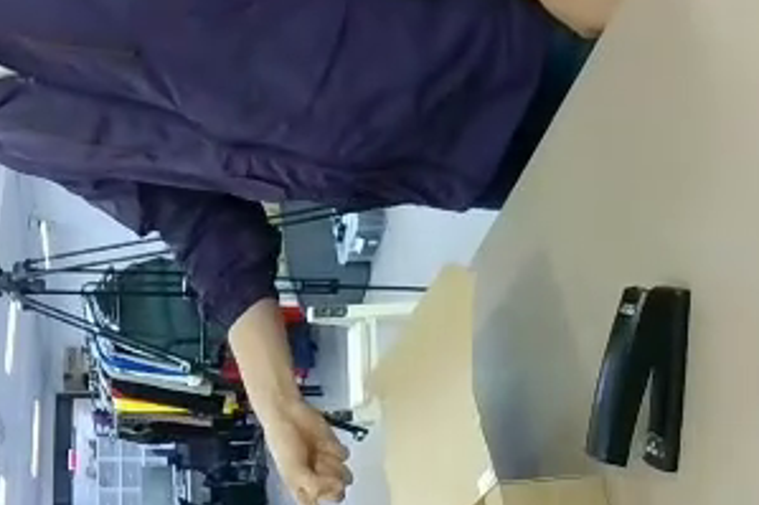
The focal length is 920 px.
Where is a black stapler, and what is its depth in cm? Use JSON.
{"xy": [648, 338], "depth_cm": 55.7}
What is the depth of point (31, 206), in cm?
528.3
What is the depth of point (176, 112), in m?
0.770
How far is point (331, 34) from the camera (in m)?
0.726
